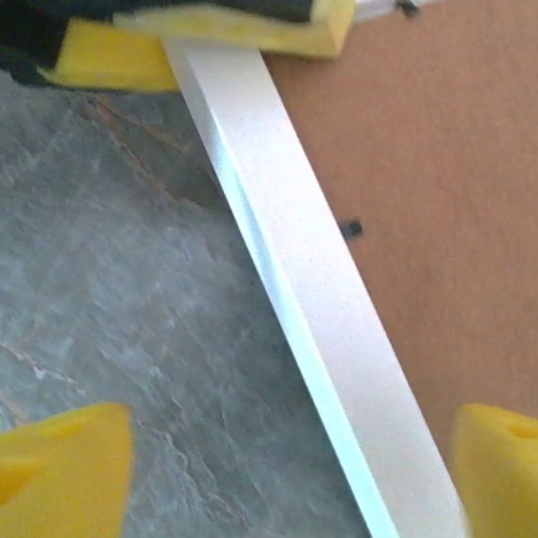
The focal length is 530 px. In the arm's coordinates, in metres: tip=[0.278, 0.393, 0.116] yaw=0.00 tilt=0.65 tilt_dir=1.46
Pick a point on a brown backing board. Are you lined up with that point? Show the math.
Brown backing board: at (515, 137)
Where the gripper would land, going straight down: (269, 383)
Gap right in the picture ~ 0.076 m
Gap up in the picture ~ 0.079 m
Picture right, in the arm's axes = (cos(yaw), sin(yaw)) = (cos(0.00), sin(0.00)) = (1.000, 0.000)
Picture up, in the arm's axes = (-sin(yaw), cos(yaw)) = (0.000, 1.000)
Move = gap right * picture right + gap up * picture up = 0.076 * (1.000, 0.000) + 0.079 * (0.000, 1.000) = (0.076, 0.079) m
New position = tip + move = (0.278, 0.393) + (0.076, 0.079) = (0.354, 0.472) m
Length of the move = sqrt(0.076**2 + 0.079**2) = 0.110 m
Lined up (within 0.02 m)? 0.110 >= 0.02, so no
